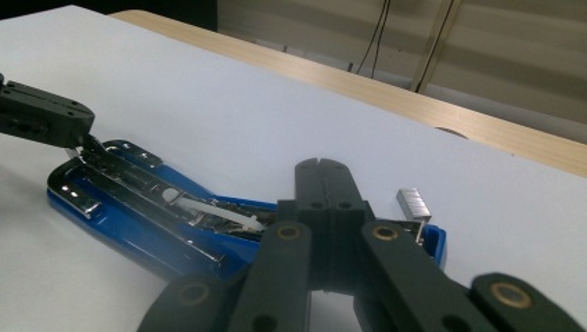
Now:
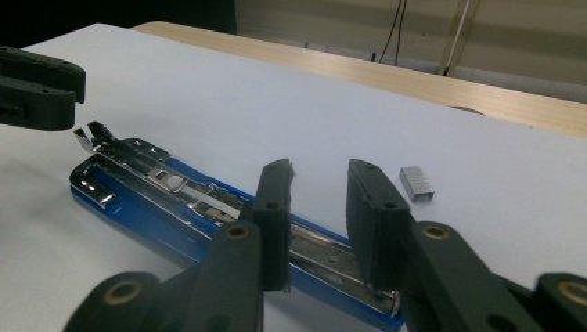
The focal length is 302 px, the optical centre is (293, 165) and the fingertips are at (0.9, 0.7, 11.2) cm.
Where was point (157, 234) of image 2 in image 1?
[149, 249]
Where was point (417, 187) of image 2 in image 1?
[415, 209]
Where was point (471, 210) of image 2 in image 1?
[464, 235]
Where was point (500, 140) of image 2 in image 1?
[486, 166]
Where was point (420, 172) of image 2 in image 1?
[416, 195]
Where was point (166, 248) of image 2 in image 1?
[159, 264]
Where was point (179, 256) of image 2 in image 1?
[171, 273]
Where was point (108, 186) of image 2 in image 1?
[93, 193]
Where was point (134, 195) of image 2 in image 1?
[125, 207]
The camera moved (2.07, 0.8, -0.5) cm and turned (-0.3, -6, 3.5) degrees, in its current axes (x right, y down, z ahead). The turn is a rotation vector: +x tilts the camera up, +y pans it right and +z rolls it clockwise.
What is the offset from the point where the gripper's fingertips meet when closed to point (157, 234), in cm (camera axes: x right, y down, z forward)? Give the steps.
In image 1: (149, 249)
Lens distortion: small
With the camera's turn undone = (149, 249) rotated by (0.3, 6, -3.5) degrees = (191, 251)
Disparity in x = 191 - 157 = 34 px
Pixels from centre = 191 - 293 = -102 px
Depth = (focal length * move right - pixels from centre * move ahead) / disparity = (302 * 2.07 - (-102) * (-0.5)) / 34 = (625.14 - 51) / 34 = 574.14 / 34 = 16.9 cm
Right of the camera = (x - centre x) * depth / focal length = (157 - 293) * 16.9 / 302 = -7.6 cm
Down from the camera = (y - centre y) * depth / focal length = (234 - 165) * 16.9 / 302 = 3.9 cm
Offset = (right, down, depth) - fingertips = (-7.6, 3.9, 16.9) - (0.9, 0.7, 11.2) = (-8.5, 3.2, 5.7) cm
If I closed now, would that point be between the fingertips? no
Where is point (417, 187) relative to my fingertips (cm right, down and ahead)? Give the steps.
In image 1: (415, 209)
Lens distortion: small
With the camera's turn undone = (415, 209) rotated by (0.3, 6, -3.5) degrees = (456, 201)
Disparity in x = 456 - 417 = 39 px
Pixels from centre = 456 - 293 = 163 px
Depth = (focal length * move right - pixels from centre * move ahead) / disparity = (302 * 2.07 - 163 * (-0.5)) / 39 = (625.14 - (-81.5)) / 39 = 706.64 / 39 = 18.1 cm
Right of the camera = (x - centre x) * depth / focal length = (417 - 293) * 18.1 / 302 = 7.4 cm
Down from the camera = (y - centre y) * depth / focal length = (187 - 165) * 18.1 / 302 = 1.3 cm
Offset = (right, down, depth) - fingertips = (7.4, 1.3, 18.1) - (0.9, 0.7, 11.2) = (6.5, 0.6, 6.9) cm
If I closed now, would that point be between the fingertips? no
